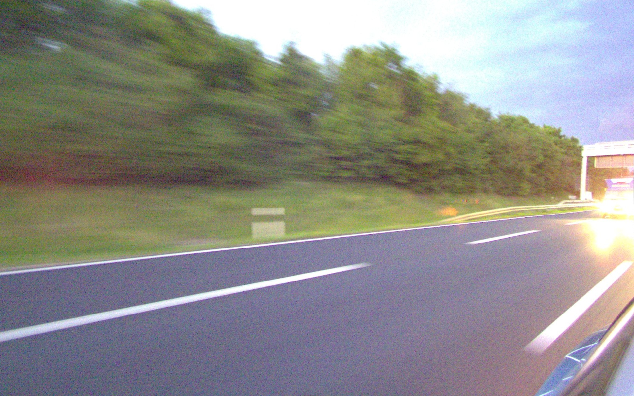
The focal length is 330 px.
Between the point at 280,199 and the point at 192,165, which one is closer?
the point at 192,165

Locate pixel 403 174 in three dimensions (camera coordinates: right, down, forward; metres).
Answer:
(6.59, -1.37, 23.97)

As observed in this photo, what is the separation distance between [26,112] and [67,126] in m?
1.13

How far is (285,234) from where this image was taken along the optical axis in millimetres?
11672

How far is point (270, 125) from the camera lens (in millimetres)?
19454

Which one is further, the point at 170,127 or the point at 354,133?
the point at 354,133

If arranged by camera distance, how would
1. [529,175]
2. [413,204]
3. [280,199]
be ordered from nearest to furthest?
[280,199]
[413,204]
[529,175]

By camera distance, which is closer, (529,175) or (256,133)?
(256,133)

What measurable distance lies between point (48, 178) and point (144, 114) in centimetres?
400

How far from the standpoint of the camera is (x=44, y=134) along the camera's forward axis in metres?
11.1

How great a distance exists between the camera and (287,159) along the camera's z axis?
1913 cm

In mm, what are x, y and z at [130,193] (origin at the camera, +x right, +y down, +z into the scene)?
(-6980, -15, 12570)

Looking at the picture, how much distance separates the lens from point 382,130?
2183 cm

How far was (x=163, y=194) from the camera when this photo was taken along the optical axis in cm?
1339

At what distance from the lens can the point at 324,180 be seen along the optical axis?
20.4m

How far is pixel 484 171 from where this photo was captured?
119 ft

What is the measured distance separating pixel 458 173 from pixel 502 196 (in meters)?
10.1

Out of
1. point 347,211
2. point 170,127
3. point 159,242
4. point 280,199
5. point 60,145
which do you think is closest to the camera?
point 159,242

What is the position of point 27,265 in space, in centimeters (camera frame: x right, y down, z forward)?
(-634, 152, 729)

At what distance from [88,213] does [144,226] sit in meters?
1.74

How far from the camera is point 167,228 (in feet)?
38.5

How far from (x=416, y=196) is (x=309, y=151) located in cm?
977

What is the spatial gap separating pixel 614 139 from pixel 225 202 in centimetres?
5798
